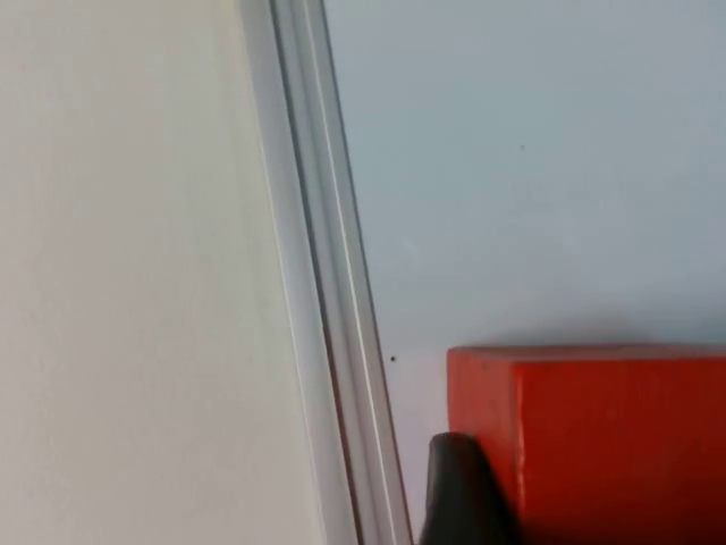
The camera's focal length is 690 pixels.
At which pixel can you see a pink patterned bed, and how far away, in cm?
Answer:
This photo doesn't show any pink patterned bed.
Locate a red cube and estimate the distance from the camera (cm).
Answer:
(611, 443), 9 cm
